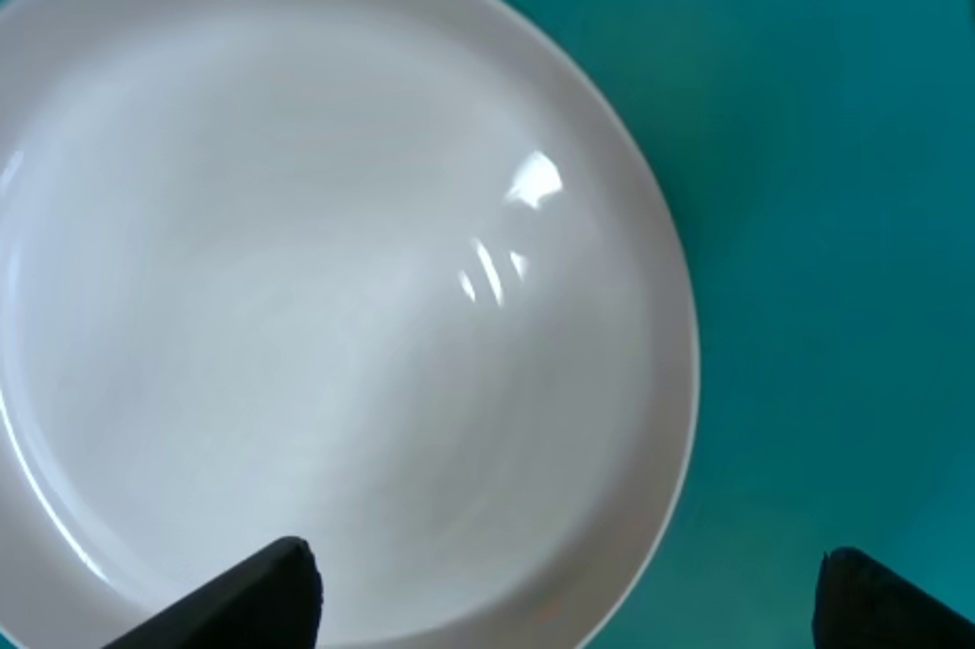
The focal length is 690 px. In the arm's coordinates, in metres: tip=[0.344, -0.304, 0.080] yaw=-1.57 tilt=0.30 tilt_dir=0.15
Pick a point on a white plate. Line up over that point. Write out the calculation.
White plate: pixel (292, 294)
Going straight down, the gripper lands at: (582, 421)
Offset right in the image ~ -0.070 m
Offset up in the image ~ 0.031 m
Image right, in the arm's axes = (cos(yaw), sin(yaw)) = (cos(-1.57), sin(-1.57)) = (0.001, -1.000)
Image up, in the arm's axes = (-sin(yaw), cos(yaw)) = (1.000, 0.001)
Move = offset right * image right + offset up * image up = -0.070 * (0.001, -1.000) + 0.031 * (1.000, 0.001) = (0.031, 0.070) m
Goal = tip + move = (0.344, -0.304) + (0.031, 0.070) = (0.375, -0.234) m
Distance to move = sqrt(0.031**2 + 0.070**2) = 0.077 m
Lined up already (within 0.02 m)? 0.077 >= 0.02, so no
